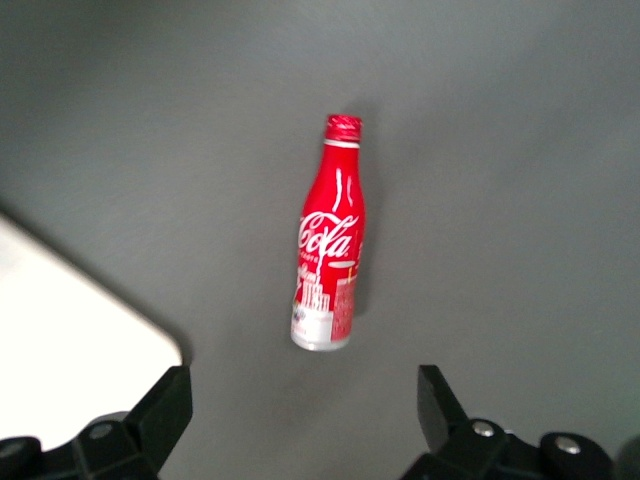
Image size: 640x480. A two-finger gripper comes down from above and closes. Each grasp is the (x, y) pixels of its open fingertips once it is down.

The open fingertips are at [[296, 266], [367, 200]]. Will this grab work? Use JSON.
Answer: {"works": false, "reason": "finger_hits_object"}

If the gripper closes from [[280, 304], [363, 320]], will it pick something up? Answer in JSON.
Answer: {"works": false, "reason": "off_balance"}

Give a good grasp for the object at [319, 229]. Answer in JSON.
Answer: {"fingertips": [[286, 227], [374, 235]]}

